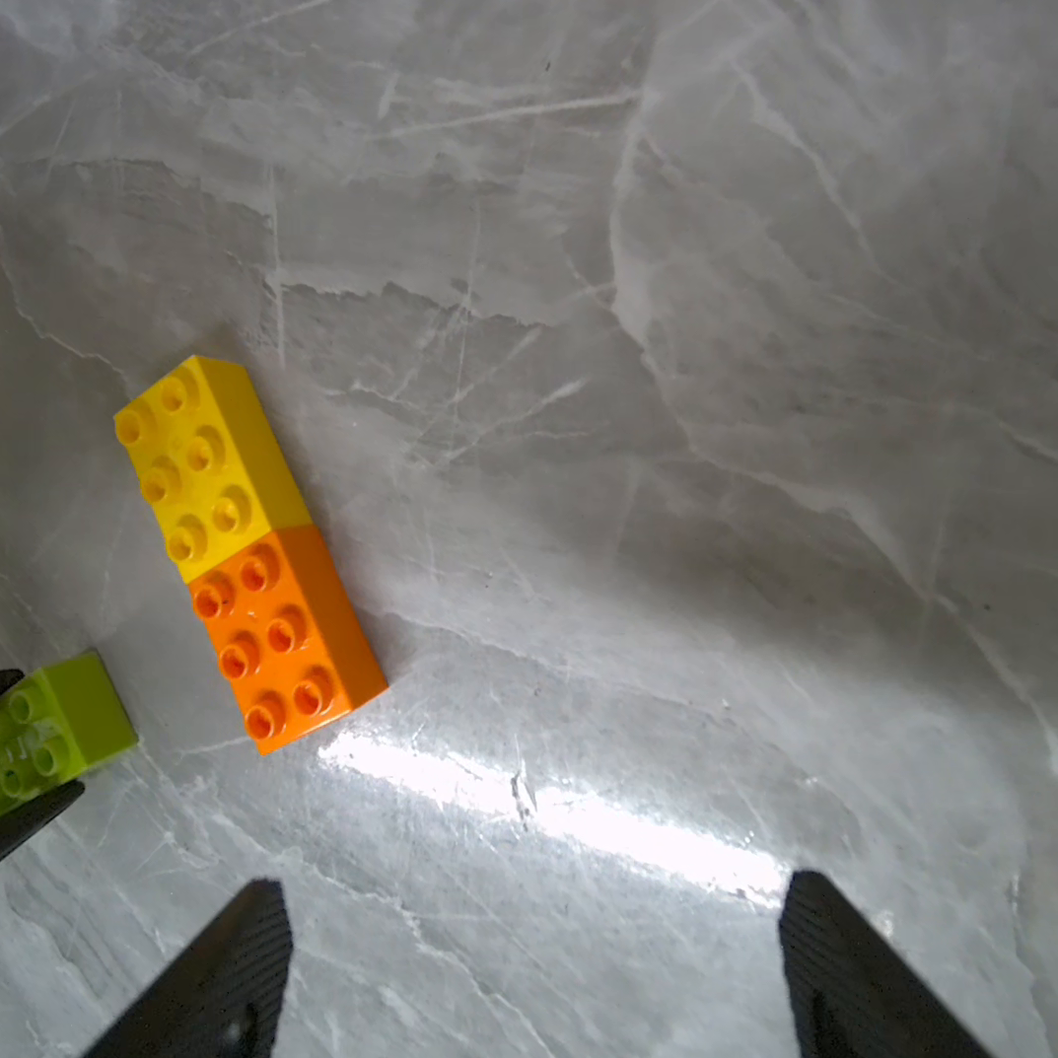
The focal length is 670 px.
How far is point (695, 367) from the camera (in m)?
0.155
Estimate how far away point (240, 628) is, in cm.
17.5
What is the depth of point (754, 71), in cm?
14.7
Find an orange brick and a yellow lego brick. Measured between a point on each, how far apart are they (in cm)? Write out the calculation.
Orange brick: pixel (276, 613), depth: about 17.1 cm
Yellow lego brick: pixel (197, 433), depth: about 17.3 cm
Offset across the image: about 4.9 cm
Depth offset = 17.3 - 17.1 = 0.2 cm
Distance = sqrt(offset across the image^2 + depth offset^2) = sqrt(4.9^2 + 0.2^2) = 4.9 cm
